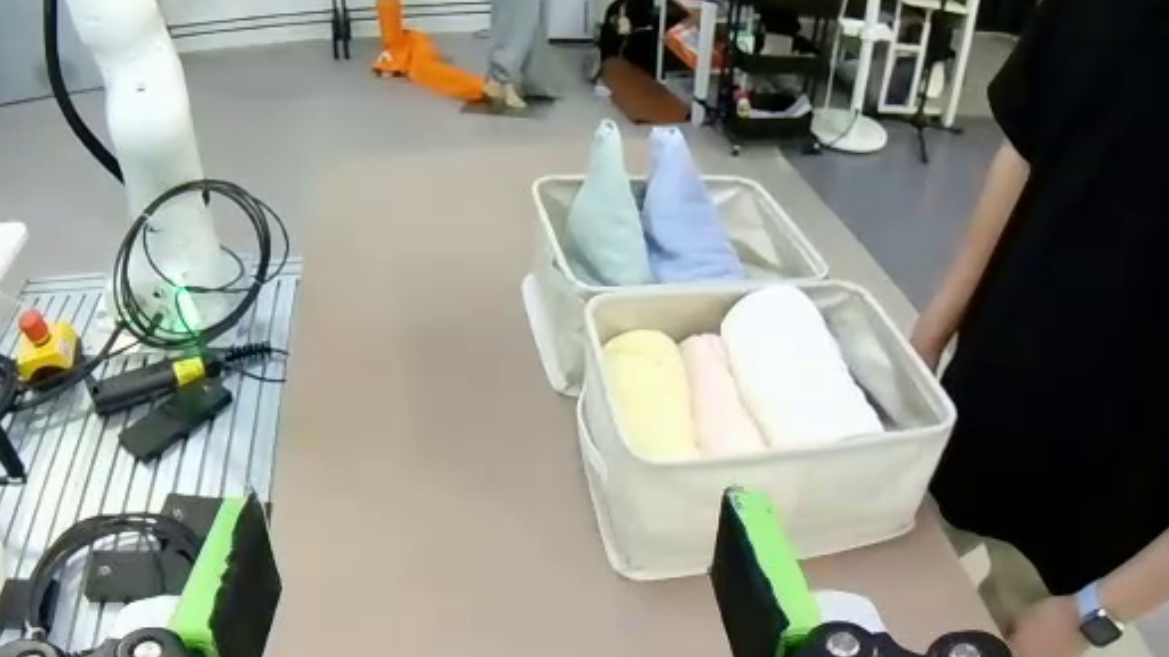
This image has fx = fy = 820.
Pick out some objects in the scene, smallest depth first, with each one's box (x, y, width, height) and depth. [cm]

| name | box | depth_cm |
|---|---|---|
| white fabric storage basket | [578, 282, 377, 298] | 59.3 |
| white rolled towel | [721, 284, 164, 166] | 65.1 |
| pink rolled towel | [680, 334, 89, 123] | 68.0 |
| yellow rolled towel | [603, 330, 95, 131] | 72.1 |
| blue folded towel | [641, 127, 107, 157] | 84.6 |
| white fabric storage basket | [523, 175, 305, 221] | 93.8 |

